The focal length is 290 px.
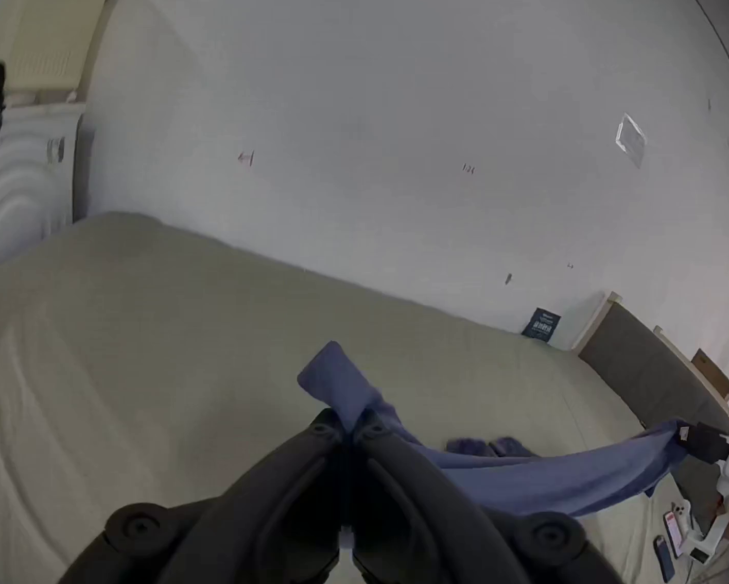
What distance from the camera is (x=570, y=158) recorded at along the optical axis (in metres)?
0.809

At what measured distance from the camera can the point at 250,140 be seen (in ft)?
2.379

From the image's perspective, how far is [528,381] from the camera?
0.755 m

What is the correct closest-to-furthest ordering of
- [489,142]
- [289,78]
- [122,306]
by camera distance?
1. [122,306]
2. [289,78]
3. [489,142]

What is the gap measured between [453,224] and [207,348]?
0.784 metres

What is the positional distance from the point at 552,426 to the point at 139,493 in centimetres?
82.9

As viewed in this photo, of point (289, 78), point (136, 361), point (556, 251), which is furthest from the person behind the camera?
point (556, 251)

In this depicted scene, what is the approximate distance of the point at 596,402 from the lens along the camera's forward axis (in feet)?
2.509

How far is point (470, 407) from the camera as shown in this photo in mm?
569

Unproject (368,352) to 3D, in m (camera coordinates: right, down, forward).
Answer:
(0.010, 0.130, 0.617)

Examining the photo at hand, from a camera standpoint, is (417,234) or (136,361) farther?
(417,234)

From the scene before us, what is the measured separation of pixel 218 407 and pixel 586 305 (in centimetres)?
146.5

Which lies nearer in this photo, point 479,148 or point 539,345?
point 479,148

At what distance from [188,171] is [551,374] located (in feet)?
4.418

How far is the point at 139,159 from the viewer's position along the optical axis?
0.694 metres

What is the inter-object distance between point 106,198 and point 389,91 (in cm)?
101.2

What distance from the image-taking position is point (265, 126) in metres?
0.711

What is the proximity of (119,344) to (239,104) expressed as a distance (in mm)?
699

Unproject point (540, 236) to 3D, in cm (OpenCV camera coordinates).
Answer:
(64.8, -20.0, 94.2)

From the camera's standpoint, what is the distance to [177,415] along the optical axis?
31.0 centimetres

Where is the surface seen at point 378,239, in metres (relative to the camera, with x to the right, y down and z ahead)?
(0.045, -0.164, 0.900)

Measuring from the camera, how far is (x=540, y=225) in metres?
0.921

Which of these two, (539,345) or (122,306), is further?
(539,345)
